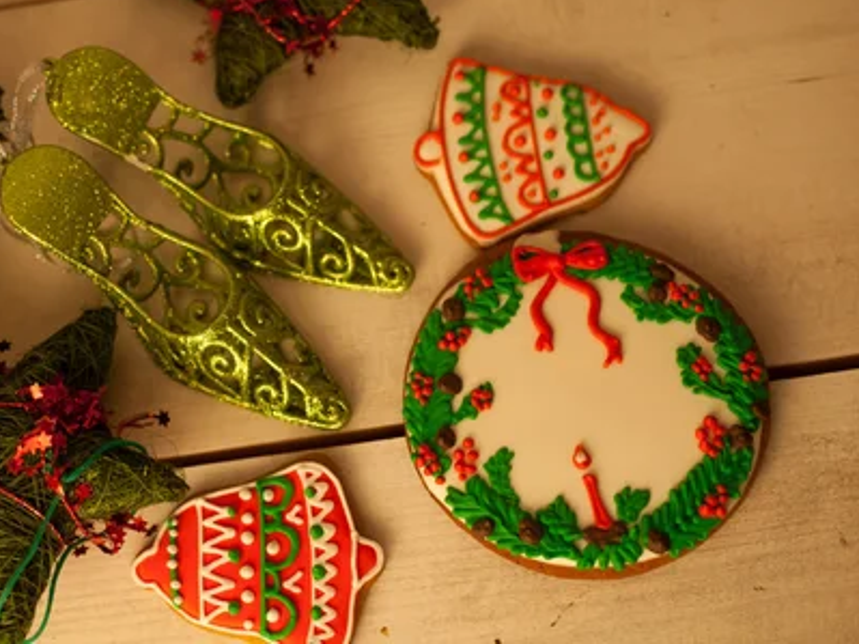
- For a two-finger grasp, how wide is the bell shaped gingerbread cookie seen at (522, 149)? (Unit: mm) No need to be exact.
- 48 millimeters.
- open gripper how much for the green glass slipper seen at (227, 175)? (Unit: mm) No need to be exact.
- 34 millimeters.
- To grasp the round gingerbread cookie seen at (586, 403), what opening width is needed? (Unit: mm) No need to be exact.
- 109 millimeters.
